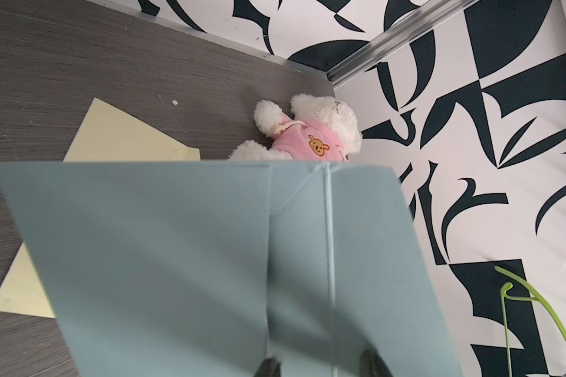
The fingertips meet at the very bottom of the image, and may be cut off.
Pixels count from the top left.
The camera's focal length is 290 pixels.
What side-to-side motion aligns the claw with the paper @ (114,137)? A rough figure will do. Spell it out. twenty-four centimetres to the left
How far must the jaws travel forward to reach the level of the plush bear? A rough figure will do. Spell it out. forty-three centimetres
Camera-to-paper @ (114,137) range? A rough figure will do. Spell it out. thirty-four centimetres
